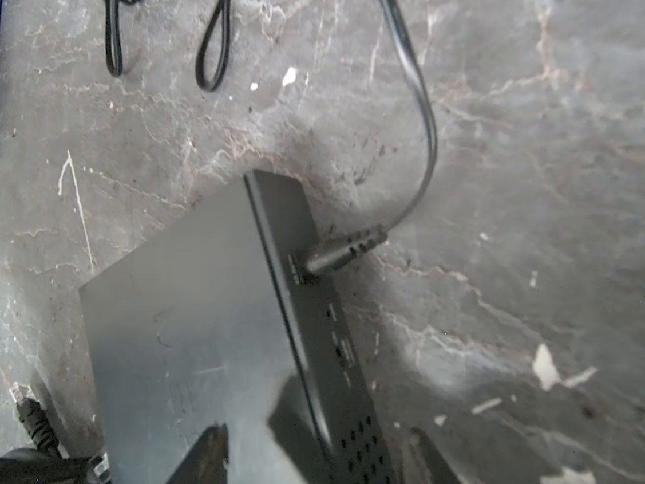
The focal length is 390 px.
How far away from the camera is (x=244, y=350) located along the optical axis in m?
0.110

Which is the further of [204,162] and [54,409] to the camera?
[54,409]

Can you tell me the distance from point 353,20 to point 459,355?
0.099m

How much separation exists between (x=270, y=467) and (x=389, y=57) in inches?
4.47

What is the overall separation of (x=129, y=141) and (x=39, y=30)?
12.6 centimetres

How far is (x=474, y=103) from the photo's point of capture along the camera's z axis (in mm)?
102

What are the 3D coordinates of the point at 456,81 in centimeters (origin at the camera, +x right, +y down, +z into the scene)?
(3.6, -4.1, 10.4)

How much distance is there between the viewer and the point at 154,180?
17.2 centimetres

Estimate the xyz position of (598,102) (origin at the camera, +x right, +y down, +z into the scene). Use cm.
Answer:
(6.3, -3.0, 8.8)

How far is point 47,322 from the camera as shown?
22.3 cm

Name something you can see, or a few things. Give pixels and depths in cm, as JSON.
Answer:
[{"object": "power lead", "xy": [344, 253], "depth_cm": 10.4}]

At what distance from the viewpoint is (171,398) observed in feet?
0.413

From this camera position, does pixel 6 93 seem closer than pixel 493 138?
No

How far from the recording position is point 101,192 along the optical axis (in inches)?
7.65

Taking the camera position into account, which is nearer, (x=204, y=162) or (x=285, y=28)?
(x=285, y=28)

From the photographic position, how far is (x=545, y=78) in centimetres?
9.3

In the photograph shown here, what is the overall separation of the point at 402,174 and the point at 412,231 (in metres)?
0.016

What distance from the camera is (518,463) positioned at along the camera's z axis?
3.83 inches
